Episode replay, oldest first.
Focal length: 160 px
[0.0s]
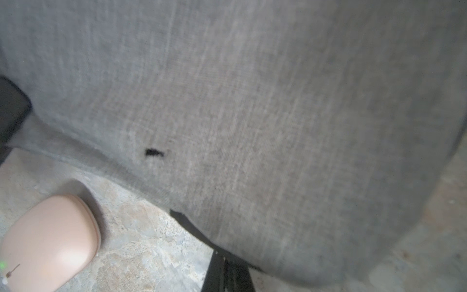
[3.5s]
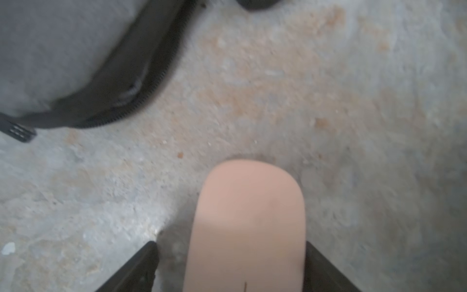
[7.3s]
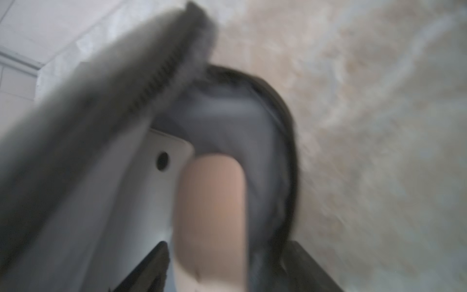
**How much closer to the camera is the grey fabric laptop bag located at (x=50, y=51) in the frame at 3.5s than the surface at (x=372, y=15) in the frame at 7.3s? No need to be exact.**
4 centimetres.

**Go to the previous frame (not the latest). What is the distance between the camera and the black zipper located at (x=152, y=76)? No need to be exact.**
10 centimetres.

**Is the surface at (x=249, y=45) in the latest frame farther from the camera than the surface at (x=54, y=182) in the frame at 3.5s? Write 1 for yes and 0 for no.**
1

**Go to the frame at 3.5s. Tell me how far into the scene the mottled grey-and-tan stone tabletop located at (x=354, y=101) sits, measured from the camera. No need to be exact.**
10 centimetres.

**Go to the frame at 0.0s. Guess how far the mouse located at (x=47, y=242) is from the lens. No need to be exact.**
12 centimetres.

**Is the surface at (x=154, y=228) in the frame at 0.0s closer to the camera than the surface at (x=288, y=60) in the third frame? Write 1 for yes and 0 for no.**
1

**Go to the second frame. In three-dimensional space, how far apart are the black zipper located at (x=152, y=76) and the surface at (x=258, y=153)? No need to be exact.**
8 centimetres.

